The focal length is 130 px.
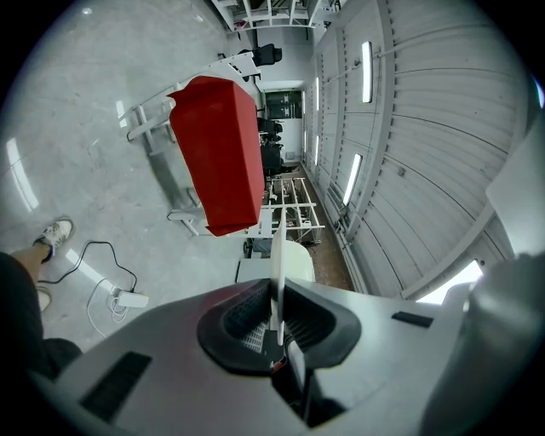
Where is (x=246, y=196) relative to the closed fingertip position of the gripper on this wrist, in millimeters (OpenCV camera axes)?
(-168, -176, 644)

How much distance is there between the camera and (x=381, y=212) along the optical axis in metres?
2.21

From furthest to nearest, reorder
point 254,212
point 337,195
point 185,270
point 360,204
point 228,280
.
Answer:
point 337,195 > point 360,204 > point 228,280 > point 185,270 > point 254,212

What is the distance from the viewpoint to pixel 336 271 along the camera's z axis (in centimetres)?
298.5

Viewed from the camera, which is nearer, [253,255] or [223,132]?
[223,132]

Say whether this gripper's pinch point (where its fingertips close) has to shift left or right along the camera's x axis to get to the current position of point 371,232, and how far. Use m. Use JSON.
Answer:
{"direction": "right", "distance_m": 2.259}

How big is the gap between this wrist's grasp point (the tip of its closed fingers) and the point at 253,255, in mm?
3286

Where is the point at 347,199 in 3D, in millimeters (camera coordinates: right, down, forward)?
(1815, -420, 2906)

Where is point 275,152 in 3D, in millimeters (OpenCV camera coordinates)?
(48, -1383, 2614)

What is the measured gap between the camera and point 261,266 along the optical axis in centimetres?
251.1

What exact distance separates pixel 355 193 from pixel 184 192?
3.77 m

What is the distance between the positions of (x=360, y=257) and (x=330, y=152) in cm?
386.5

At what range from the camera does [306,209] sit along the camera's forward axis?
4.43 metres

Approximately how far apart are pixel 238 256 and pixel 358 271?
2741 mm

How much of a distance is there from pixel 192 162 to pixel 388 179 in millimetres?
2939

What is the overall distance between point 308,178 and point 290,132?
239.9cm

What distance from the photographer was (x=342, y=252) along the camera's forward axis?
126.17 inches

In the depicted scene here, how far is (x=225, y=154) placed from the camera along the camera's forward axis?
595 millimetres

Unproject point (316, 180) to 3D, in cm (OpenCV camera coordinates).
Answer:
(202.1, -168.2, 575.7)

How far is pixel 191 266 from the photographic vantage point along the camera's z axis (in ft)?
3.88

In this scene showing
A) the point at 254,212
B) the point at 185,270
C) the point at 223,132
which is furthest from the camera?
the point at 185,270

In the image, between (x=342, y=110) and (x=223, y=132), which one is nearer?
(x=223, y=132)

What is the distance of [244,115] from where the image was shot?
0.61m

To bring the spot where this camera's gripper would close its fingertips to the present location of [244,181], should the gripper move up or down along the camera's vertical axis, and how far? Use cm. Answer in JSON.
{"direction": "up", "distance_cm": 24.9}

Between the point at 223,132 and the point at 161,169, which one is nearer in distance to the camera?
the point at 223,132

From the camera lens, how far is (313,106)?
4.64m

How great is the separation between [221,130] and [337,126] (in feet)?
13.88
